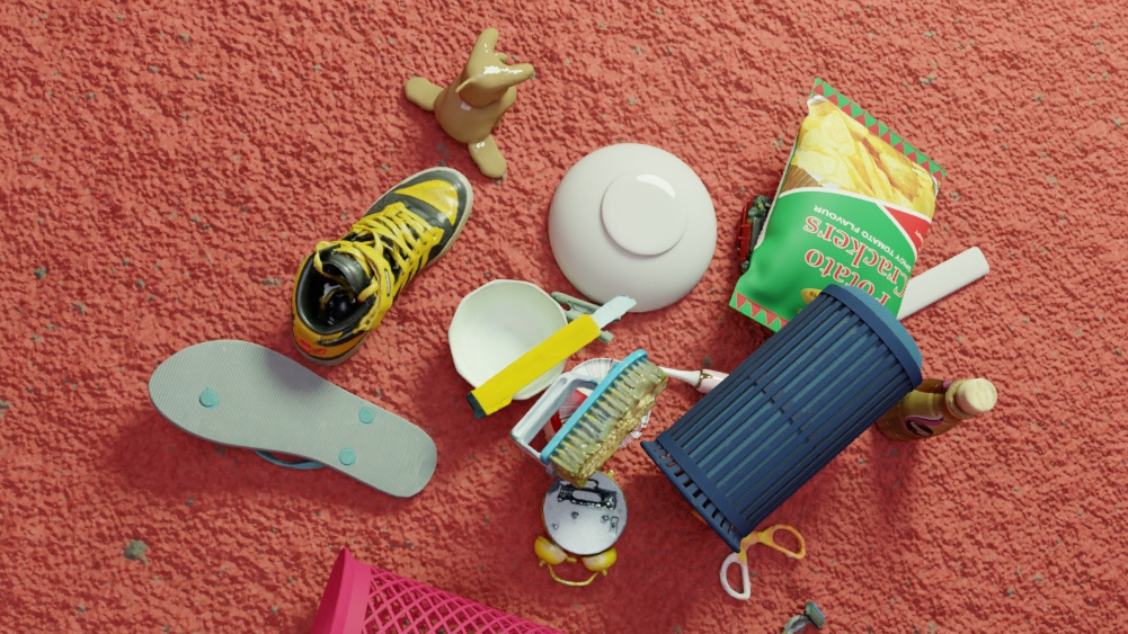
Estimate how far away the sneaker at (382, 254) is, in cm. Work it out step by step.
Opposite edges: (454, 169), (295, 344)
Physical size parallel to the image plane: about 22.1 cm
Size in pixels = sqrt((454 - 295)^2 + (344 - 169)^2) = 236 px
Focal length: about 1030 px
Distance = focal length * physical size / size in pixels = 1030 * 22.1 / 236 = 96.5 cm
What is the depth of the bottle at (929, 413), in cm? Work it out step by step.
Opposite edges: (882, 433), (990, 381)
Physical size parallel to the image plane: about 12.0 cm
Size in pixels = sqrt((990 - 882)^2 + (433 - 381)^2) = 120 px
Distance = focal length * physical size / size in pixels = 1030 * 12.0 / 120 = 103.0 cm
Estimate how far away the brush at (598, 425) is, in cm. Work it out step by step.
Opposite edges: (534, 459), (647, 352)
Physical size parallel to the image plane: about 13.5 cm
Size in pixels = sqrt((647 - 534)^2 + (459 - 352)^2) = 156 px
Distance = focal length * physical size / size in pixels = 1030 * 13.5 / 156 = 89.1 cm
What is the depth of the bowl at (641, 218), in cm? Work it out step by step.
Opposite edges: (547, 227), (716, 227)
Physical size parallel to the image plane: about 17.1 cm
Size in pixels = 716 - 547 = 169 px
Distance = focal length * physical size / size in pixels = 1030 * 17.1 / 169 = 104.2 cm
